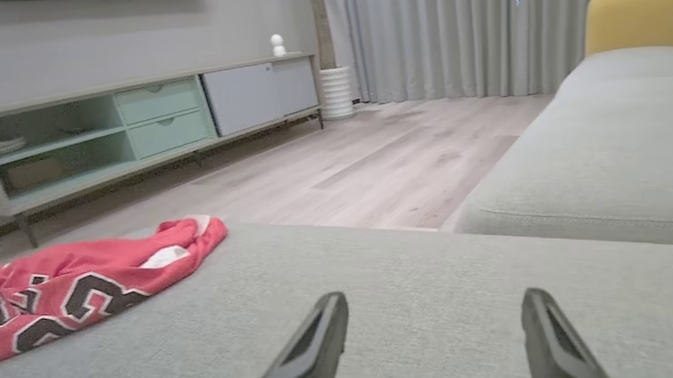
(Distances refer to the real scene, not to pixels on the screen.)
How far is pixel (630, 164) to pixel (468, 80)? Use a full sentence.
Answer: Measured in 3D, the distance from pixel (630, 164) to pixel (468, 80) is 3.29 m.
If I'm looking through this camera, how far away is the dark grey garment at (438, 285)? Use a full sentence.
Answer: I can't spot any dark grey garment.
